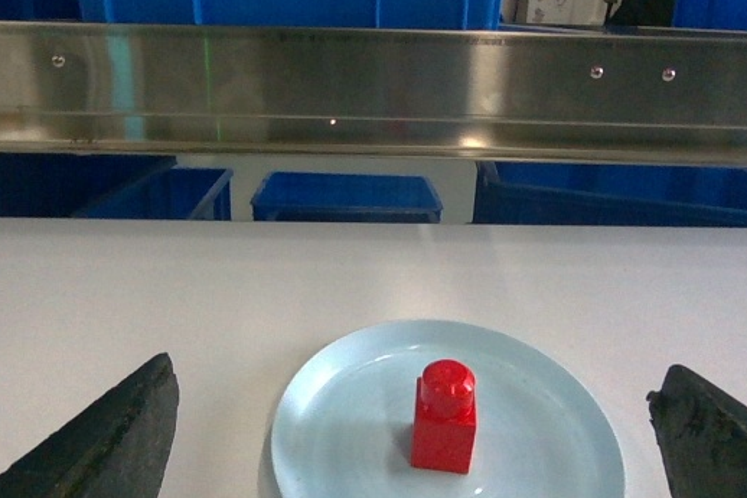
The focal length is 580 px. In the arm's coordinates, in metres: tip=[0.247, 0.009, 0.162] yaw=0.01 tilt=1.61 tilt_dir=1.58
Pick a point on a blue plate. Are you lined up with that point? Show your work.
Blue plate: pixel (541, 466)
Spot straight below the gripper: below the picture
Offset right in the picture ≈ 0.087 m
Offset up in the picture ≈ 0.138 m
Picture right, in the arm's axes = (cos(yaw), sin(yaw)) = (cos(0.01), sin(0.01)) = (1.000, 0.010)
Picture up, in the arm's axes = (-sin(yaw), cos(yaw)) = (-0.010, 1.000)
Move = offset right × picture right + offset up × picture up = 0.087 × (1.000, 0.010) + 0.138 × (-0.010, 1.000) = (0.086, 0.139) m
Target = tip + move = (0.247, 0.009) + (0.086, 0.139) = (0.333, 0.148) m
Distance to move = √(0.086² + 0.139²) = 0.163 m
Lined up (within 0.02 m)? 0.163 ≥ 0.02, so no
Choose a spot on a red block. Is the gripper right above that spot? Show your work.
Red block: pixel (444, 416)
Spot straight below the gripper: below the picture
Offset right in the picture ≈ 0.032 m
Offset up in the picture ≈ 0.138 m
Picture right, in the arm's axes = (cos(yaw), sin(yaw)) = (cos(0.01), sin(0.01)) = (1.000, 0.010)
Picture up, in the arm's axes = (-sin(yaw), cos(yaw)) = (-0.010, 1.000)
Move = offset right × picture right + offset up × picture up = 0.032 × (1.000, 0.010) + 0.138 × (-0.010, 1.000) = (0.031, 0.138) m
Target = tip + move = (0.247, 0.009) + (0.031, 0.138) = (0.278, 0.147) m
Distance to move = √(0.031² + 0.138²) = 0.141 m
Lined up (within 0.02 m)? 0.141 ≥ 0.02, so no
